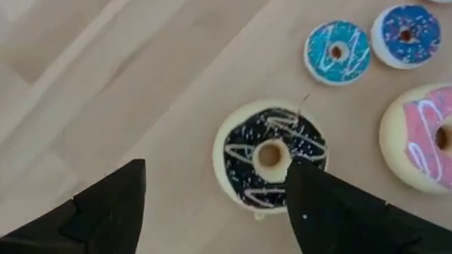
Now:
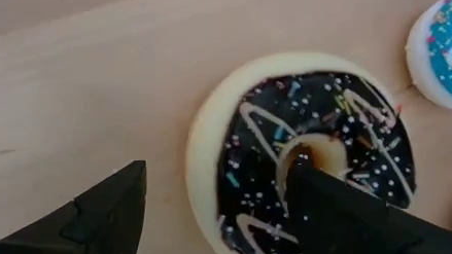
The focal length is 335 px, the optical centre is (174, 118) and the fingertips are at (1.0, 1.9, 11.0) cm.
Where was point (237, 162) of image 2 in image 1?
[233, 171]
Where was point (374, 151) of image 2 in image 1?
[293, 137]
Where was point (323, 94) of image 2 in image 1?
[258, 125]
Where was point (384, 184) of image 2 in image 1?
[306, 149]
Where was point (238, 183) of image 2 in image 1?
[238, 179]
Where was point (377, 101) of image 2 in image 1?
[284, 115]
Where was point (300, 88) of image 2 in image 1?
[246, 128]
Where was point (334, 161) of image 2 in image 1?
[281, 147]
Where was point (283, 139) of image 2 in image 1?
[249, 152]
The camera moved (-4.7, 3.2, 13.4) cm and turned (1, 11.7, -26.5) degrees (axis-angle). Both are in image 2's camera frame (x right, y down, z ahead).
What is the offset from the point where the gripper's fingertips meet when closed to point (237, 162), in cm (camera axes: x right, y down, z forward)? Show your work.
Same point in image 1: (233, 171)
Lens distortion: small
Without the rotation = (233, 171) rotated by (-1, -11.7, 26.5) degrees = (136, 182)
Disparity in x = 136 − 237 = -101 px
Pixels from centre = 136 − 174 = -38 px
Depth = (focal length × move right − pixels from centre × move ahead) ÷ disparity = (335 × (-4.7) − (-38) × 13.4) ÷ (-101) = (-1574.5 − (-509.2)) ÷ (-101) = -1065.3 ÷ (-101) = 10.5 cm
Right of the camera = (x − centre x) × depth ÷ focal length = (237 − 174) × 10.5 ÷ 335 = 2.0 cm
Down from the camera = (y − centre y) × depth ÷ focal length = (162 − 118) × 10.5 ÷ 335 = 1.4 cm
From the fingertips = (right, down, depth) − fingertips = (2.0, 1.4, 10.5) − (1.0, 1.9, 11.0) = (1.0, -0.5, -0.5) cm
Would the fingertips close on that exact spot? yes
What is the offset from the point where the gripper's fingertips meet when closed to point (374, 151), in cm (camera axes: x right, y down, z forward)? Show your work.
Same point in image 1: (293, 137)
Lens distortion: small
Without the rotation = (293, 137) rotated by (-1, -11.7, 26.5) degrees = (202, 176)
Disparity in x = 202 − 374 = -172 px
Pixels from centre = 202 − 174 = 28 px
Depth = (focal length × move right − pixels from centre × move ahead) ÷ disparity = (335 × (-4.7) − 28 × 13.4) ÷ (-172) = (-1574.5 − 375.2) ÷ (-172) = -1949.7 ÷ (-172) = 11.3 cm
Right of the camera = (x − centre x) × depth ÷ focal length = (374 − 174) × 11.3 ÷ 335 = 6.7 cm
Down from the camera = (y − centre y) × depth ÷ focal length = (151 − 118) × 11.3 ÷ 335 = 1.1 cm
From the fingertips = (right, down, depth) − fingertips = (6.7, 1.1, 11.3) − (1.0, 1.9, 11.0) = (5.7, -0.8, 0.3) cm
Would the fingertips close on that exact spot? no
